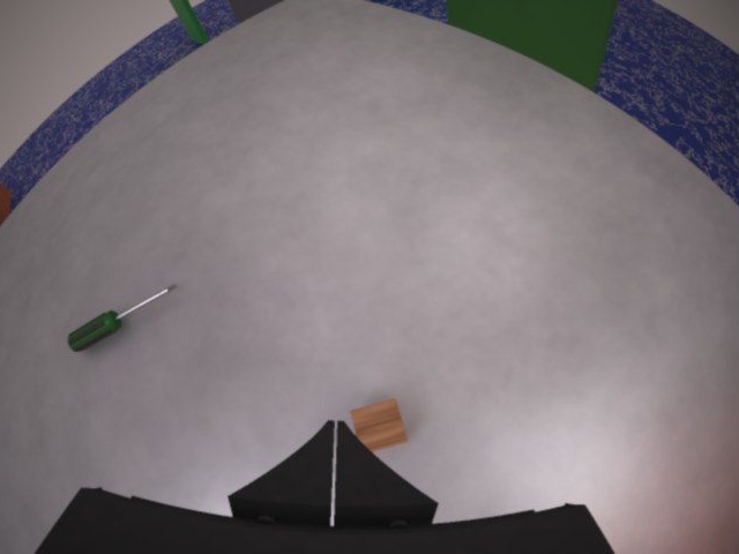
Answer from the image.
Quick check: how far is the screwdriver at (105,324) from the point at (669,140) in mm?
2220
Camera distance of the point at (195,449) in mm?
261
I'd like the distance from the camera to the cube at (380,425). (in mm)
226
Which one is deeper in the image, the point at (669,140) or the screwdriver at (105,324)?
point at (669,140)
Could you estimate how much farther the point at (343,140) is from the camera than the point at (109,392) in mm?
97
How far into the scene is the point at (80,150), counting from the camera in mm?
522
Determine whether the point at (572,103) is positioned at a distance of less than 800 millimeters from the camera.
yes
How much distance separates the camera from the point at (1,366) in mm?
330
